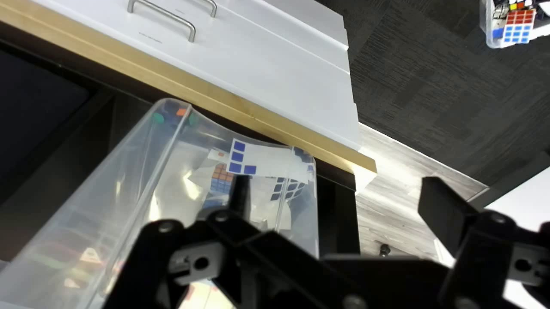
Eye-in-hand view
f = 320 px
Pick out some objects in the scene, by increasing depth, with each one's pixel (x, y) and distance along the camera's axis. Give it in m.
- clear plastic container: [177, 162], 0.375 m
- rubik's cube: [221, 181], 0.396 m
- white drawer cabinet: [228, 51], 0.572 m
- rubik's cube: [519, 25], 1.007 m
- clear plastic container: [499, 34], 1.070 m

